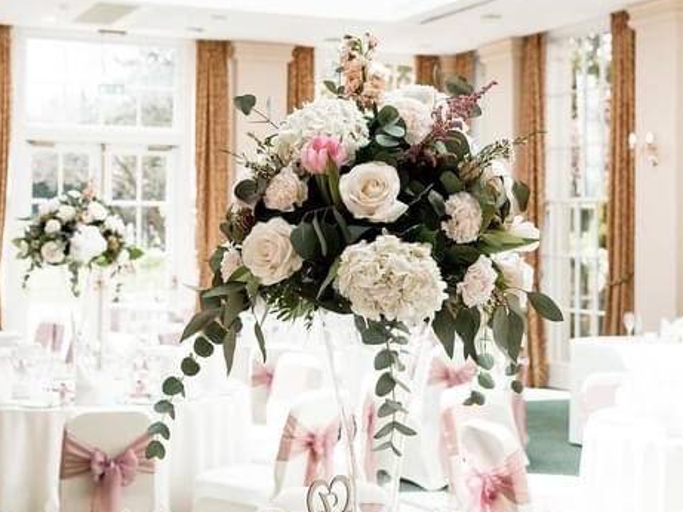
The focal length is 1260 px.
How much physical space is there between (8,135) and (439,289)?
1166 centimetres

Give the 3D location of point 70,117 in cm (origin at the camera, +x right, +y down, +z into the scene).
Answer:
(-298, -153, 1388)

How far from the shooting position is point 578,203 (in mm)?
12981

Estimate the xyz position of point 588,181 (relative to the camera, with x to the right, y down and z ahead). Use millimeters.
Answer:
(2554, -772, 12861)

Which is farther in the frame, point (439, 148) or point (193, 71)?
point (193, 71)

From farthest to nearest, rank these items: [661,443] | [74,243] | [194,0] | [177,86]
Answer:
1. [177,86]
2. [194,0]
3. [74,243]
4. [661,443]

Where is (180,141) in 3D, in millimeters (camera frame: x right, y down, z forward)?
(-1821, -1297, 14201)

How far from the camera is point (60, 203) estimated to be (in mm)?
7553

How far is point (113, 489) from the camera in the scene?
5155 mm

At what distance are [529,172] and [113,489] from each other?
897 centimetres

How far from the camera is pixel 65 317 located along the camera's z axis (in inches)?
489

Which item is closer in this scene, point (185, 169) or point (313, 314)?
point (313, 314)

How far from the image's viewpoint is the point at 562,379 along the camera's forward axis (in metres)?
13.0

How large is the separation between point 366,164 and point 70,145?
11.9m

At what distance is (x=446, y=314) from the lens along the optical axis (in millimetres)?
2470

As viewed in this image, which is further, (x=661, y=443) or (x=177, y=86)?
(x=177, y=86)

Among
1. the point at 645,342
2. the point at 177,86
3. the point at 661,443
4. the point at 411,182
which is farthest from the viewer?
the point at 177,86

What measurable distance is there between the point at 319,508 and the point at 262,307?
0.91 m

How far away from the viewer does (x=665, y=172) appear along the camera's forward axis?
11.2 meters

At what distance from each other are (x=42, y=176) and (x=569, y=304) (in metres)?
5.85

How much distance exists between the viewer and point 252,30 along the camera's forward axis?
1330cm

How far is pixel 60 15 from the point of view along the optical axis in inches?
495

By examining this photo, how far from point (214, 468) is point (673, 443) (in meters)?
2.24
